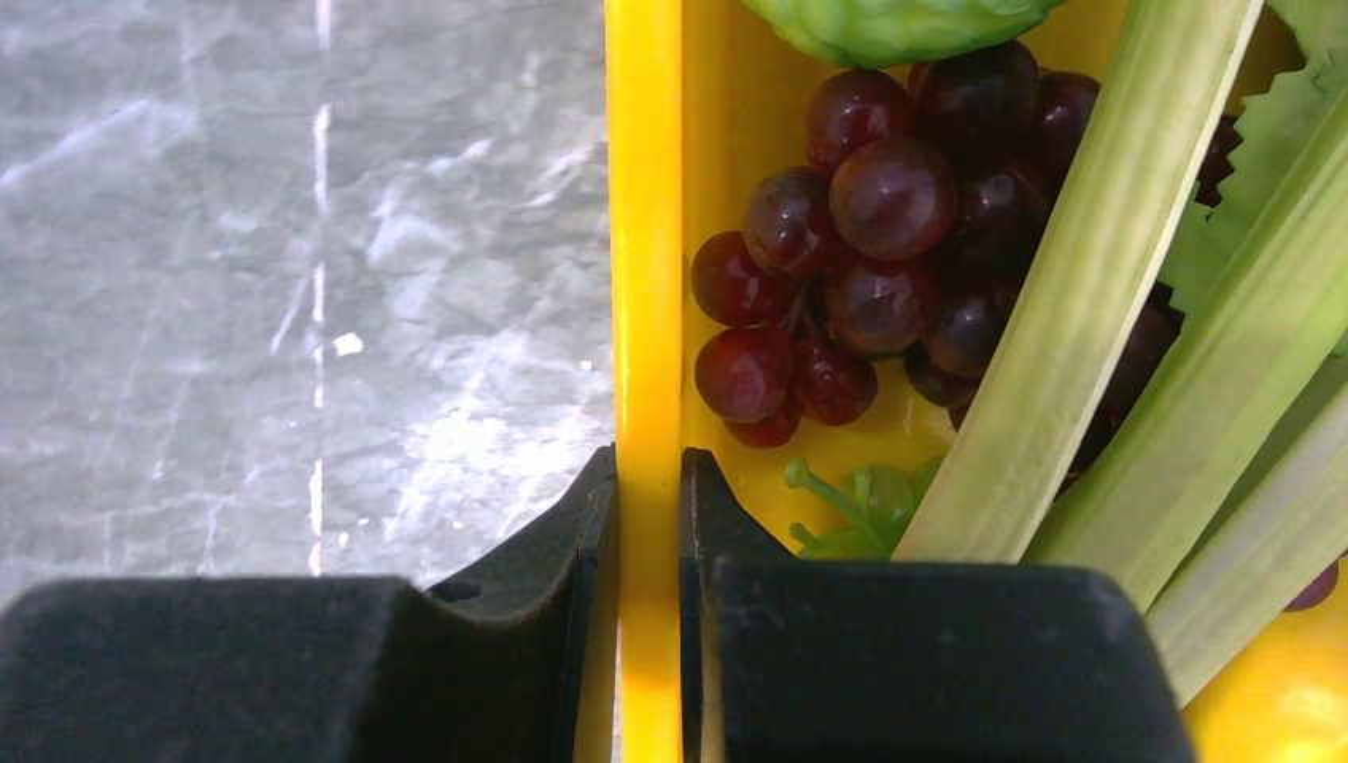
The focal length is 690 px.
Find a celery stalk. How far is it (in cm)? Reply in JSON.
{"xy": [1186, 38], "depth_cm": 8.8}
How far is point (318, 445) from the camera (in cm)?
20.1
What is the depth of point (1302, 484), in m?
0.095
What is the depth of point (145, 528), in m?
0.211
